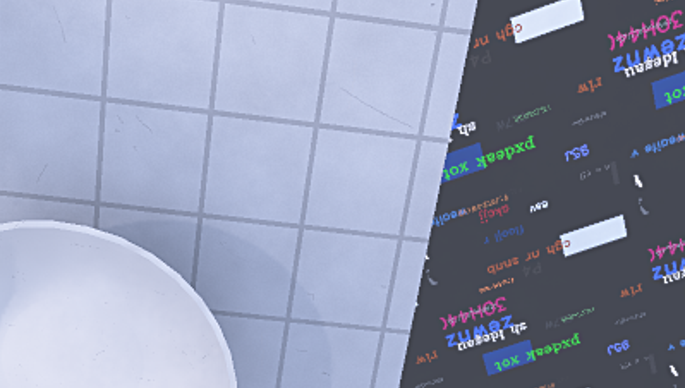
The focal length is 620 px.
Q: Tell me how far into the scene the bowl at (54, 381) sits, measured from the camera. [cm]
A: 30.5
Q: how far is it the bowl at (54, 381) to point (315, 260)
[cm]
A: 15.1
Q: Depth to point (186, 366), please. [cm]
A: 30.5
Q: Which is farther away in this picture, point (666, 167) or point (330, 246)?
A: point (666, 167)
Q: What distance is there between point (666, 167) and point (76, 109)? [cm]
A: 99.0
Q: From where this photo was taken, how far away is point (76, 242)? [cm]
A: 27.2
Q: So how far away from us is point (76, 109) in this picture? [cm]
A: 28.3
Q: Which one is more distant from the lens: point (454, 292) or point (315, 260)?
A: point (454, 292)
